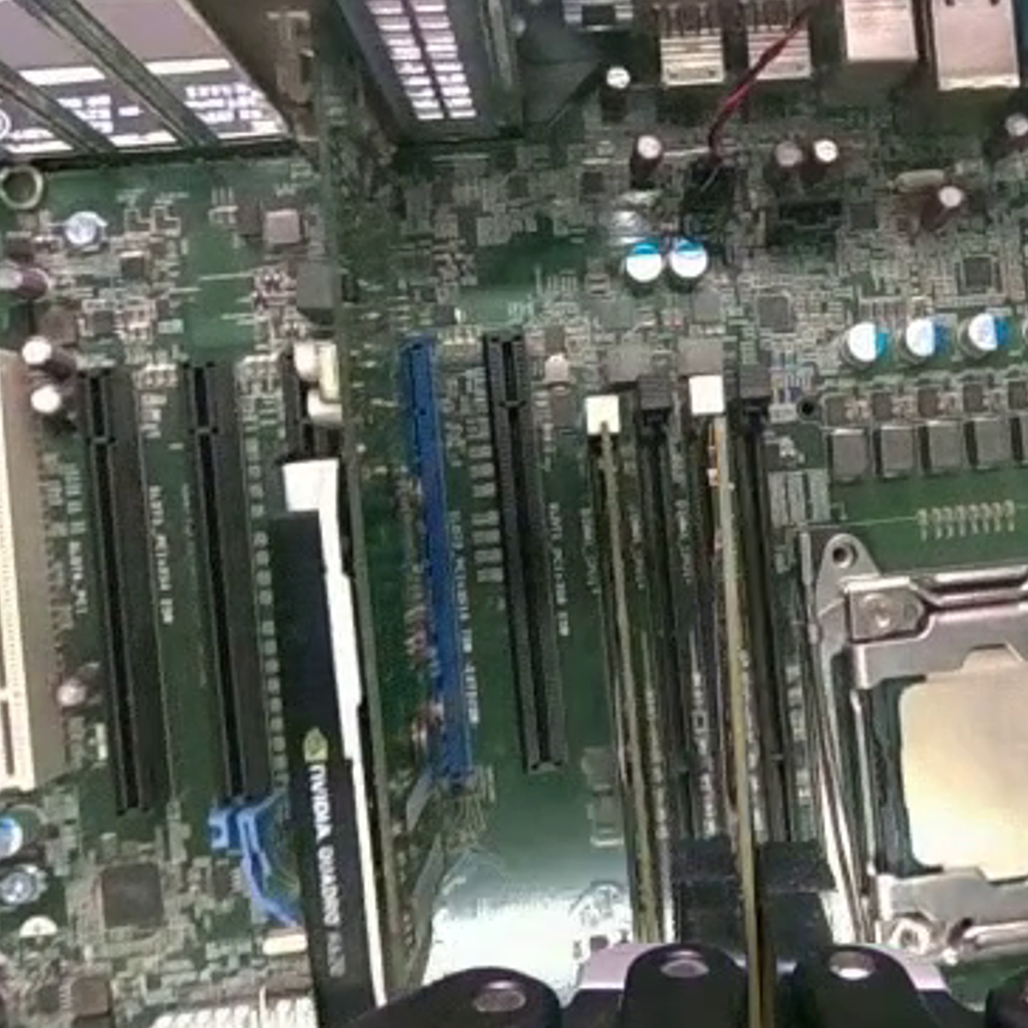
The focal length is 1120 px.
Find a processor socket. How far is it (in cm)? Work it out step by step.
Position in the image: (998, 744)
Edge pixels: (979, 569), (1010, 946)
Size in pixels = √((1010 − 979)² + (946 − 569)²) = 378 px
Actual size ≈ 8.1 cm
Distance from the camera = focal length × actual size ÷ size in pixels = 1120 × 8.1 ÷ 378 = 24.0 cm
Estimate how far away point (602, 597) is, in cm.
23.6
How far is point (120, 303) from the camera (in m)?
0.229
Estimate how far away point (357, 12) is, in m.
0.170
